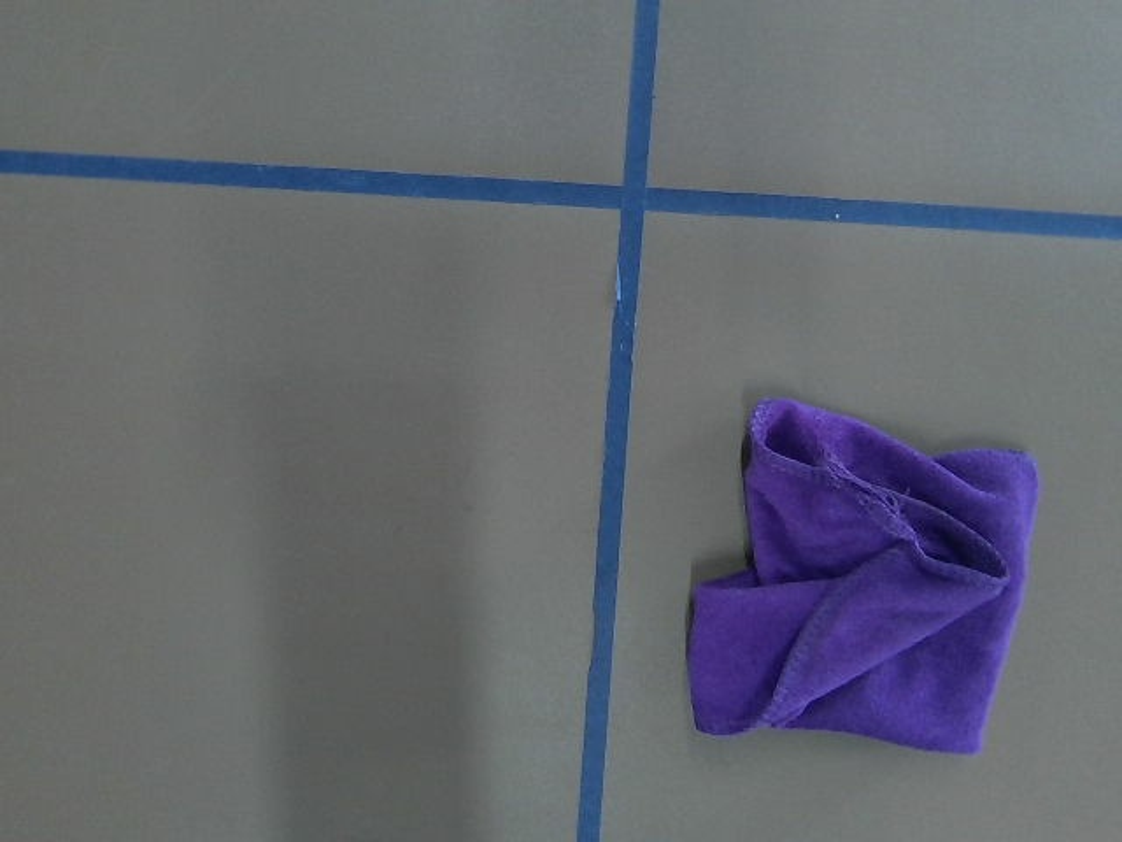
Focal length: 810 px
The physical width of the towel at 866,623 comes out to 0.108 metres.
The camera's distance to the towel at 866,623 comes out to 0.320 metres.
